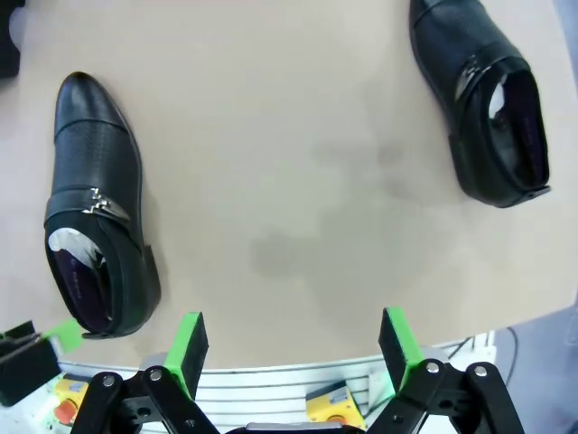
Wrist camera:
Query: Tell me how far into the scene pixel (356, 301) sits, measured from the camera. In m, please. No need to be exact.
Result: It's 0.33 m away.
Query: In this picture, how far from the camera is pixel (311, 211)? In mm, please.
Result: About 316 mm from the camera.
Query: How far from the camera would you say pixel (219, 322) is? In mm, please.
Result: Roughly 335 mm from the viewpoint.
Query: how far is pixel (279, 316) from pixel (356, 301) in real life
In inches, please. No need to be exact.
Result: approx 3 in
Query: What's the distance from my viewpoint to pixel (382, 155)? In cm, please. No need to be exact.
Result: That's 31 cm.
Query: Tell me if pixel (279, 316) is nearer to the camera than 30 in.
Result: yes
